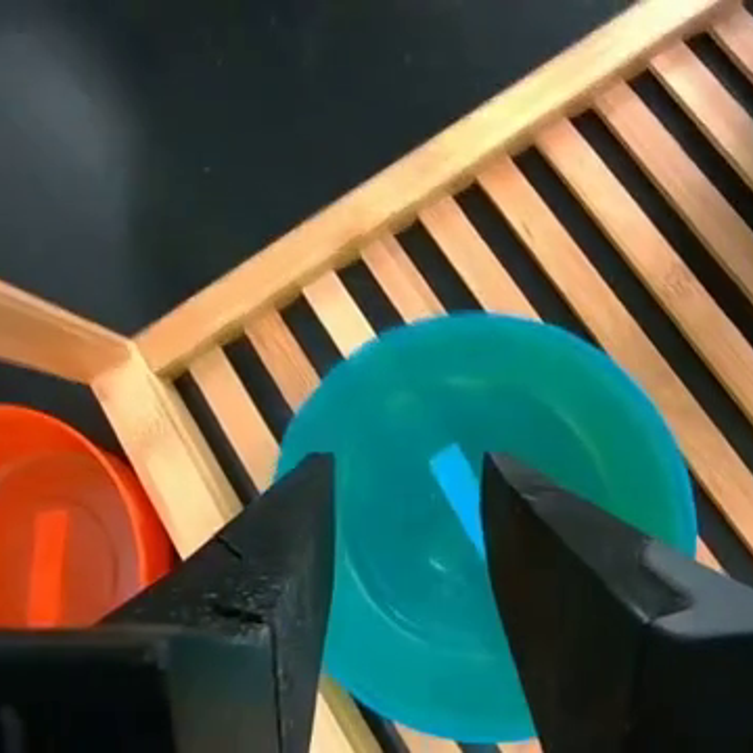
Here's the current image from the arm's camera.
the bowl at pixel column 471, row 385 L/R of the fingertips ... Right
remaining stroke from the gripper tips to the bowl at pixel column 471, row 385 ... 10.2 cm
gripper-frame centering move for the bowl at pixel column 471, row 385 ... 2.3 cm right, then 2.1 cm down
